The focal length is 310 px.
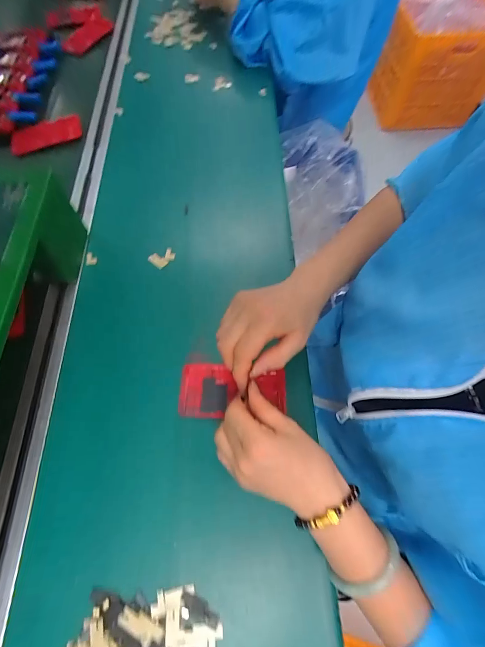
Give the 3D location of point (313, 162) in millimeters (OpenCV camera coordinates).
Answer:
(171, -386, 773)

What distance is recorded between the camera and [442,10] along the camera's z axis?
138.5 cm

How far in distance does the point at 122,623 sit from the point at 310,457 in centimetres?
22.9

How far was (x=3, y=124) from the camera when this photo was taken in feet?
1.802

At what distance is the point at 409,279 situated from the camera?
0.267m

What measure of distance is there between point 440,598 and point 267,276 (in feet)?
2.983

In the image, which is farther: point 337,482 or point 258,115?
point 258,115

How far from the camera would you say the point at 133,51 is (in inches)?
26.51

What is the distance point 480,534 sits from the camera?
0.195m

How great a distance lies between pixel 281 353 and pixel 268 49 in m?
0.655

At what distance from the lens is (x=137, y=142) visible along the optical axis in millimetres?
785

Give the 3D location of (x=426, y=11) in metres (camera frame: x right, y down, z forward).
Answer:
(0.776, -1.318, 1.390)

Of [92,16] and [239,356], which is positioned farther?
[92,16]

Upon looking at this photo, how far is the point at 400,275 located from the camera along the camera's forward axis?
27.8cm

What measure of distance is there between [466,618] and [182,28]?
105.4 cm

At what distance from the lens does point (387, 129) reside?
1650mm

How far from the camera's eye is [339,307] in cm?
44.2

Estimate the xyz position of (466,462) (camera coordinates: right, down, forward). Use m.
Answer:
(0.142, 0.089, 0.201)

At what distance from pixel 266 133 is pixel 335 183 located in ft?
0.649

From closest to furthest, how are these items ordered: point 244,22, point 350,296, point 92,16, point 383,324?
point 383,324 → point 350,296 → point 244,22 → point 92,16

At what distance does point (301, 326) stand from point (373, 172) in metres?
1.727

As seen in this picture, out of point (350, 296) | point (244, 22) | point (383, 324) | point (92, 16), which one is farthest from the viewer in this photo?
point (92, 16)

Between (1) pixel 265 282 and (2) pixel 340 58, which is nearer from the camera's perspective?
(2) pixel 340 58
